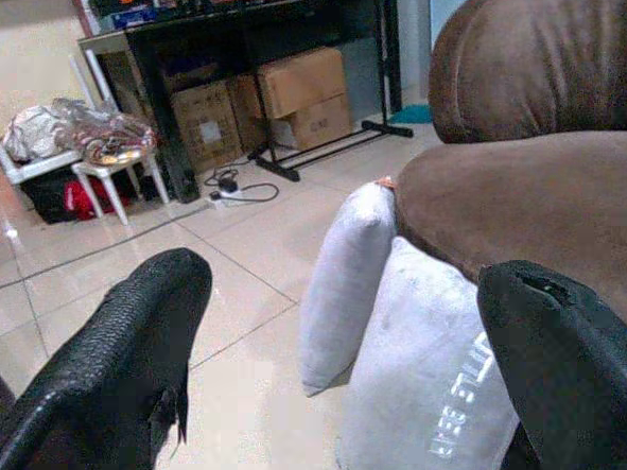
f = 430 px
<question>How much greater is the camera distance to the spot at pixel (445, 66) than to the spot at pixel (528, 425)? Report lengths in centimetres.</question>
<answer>75.2 centimeters</answer>
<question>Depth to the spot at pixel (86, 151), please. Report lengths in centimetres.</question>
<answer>164.7 centimeters</answer>
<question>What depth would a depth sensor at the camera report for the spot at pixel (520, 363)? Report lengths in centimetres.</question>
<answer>8.4 centimeters</answer>
